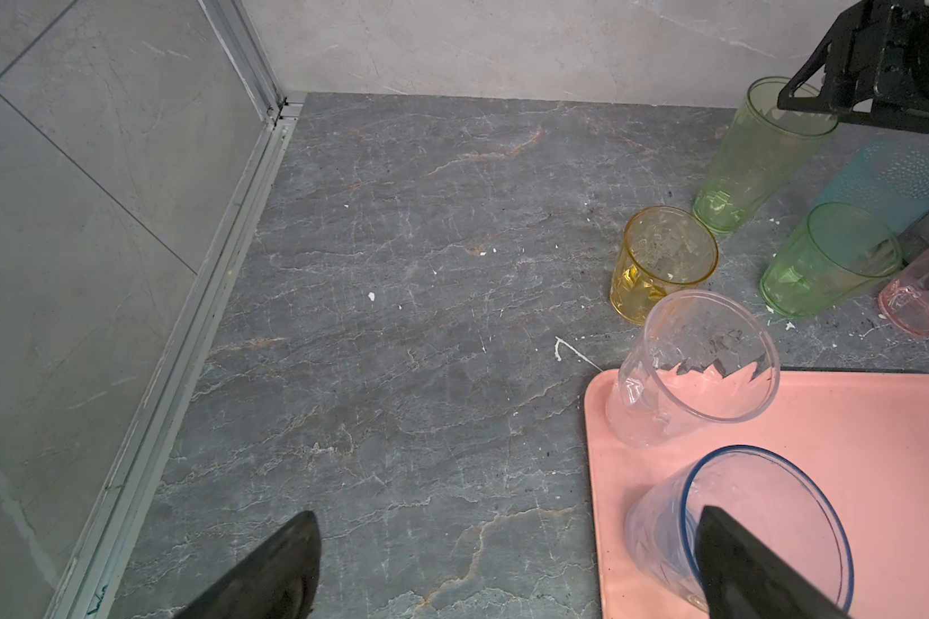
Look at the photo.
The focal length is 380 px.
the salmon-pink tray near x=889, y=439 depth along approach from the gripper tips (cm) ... 20.4
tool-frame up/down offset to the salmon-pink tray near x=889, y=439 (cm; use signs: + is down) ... 16.5
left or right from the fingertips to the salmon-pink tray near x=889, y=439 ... right
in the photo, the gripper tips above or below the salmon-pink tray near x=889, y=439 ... below
